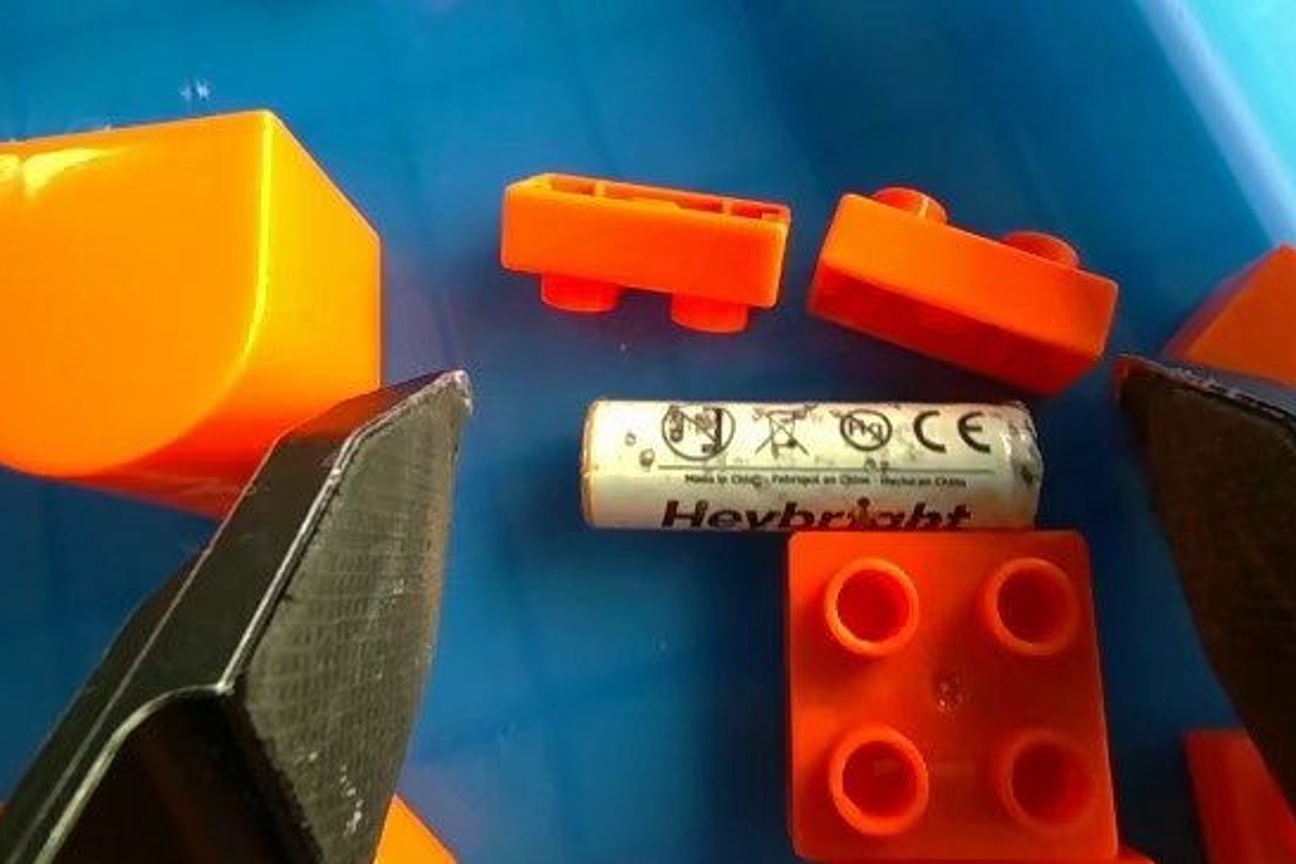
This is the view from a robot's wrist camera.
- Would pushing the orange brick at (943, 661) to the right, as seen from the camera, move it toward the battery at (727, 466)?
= no
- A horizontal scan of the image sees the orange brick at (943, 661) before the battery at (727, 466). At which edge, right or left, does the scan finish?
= left
